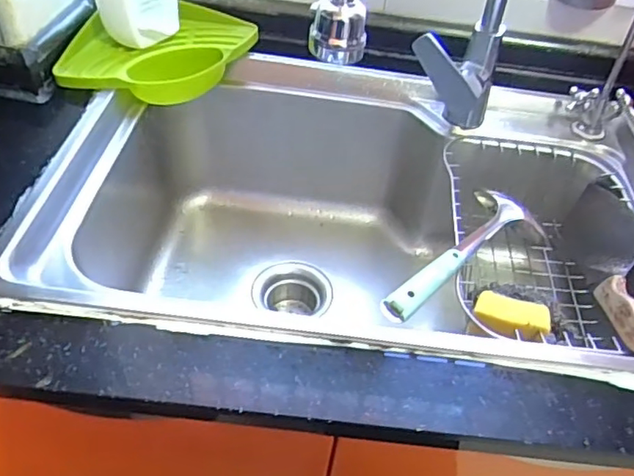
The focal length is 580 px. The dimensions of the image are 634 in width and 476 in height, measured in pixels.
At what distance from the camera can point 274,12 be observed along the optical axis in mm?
829

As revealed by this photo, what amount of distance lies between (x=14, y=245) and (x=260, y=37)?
1.486 ft

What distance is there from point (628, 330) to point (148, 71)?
1.986 feet

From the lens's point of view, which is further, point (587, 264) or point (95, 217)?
point (587, 264)

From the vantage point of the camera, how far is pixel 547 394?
461mm

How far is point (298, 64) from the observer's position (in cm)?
79.8

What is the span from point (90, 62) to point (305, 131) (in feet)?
0.97

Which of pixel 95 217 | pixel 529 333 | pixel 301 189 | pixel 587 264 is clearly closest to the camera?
pixel 529 333

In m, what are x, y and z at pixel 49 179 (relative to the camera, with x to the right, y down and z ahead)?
(-0.262, -0.057, 0.584)

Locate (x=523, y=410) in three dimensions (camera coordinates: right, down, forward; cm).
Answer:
(16.5, 13.8, 44.9)

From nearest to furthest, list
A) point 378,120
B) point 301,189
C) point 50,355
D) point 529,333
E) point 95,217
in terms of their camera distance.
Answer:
1. point 50,355
2. point 529,333
3. point 95,217
4. point 378,120
5. point 301,189

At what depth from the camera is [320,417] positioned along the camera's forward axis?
1.425 feet

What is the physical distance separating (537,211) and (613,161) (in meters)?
0.12

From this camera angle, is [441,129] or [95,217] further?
[441,129]

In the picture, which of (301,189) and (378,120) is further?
(301,189)

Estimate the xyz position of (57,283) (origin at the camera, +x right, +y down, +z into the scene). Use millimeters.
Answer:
(-235, 42, 535)

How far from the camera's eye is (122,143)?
686 millimetres

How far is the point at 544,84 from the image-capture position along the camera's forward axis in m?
0.89

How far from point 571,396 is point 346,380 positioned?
0.19 m

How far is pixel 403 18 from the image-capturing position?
0.83 meters

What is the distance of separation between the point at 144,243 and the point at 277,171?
0.23 m

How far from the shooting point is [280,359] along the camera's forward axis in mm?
465

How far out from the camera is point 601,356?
0.48 meters
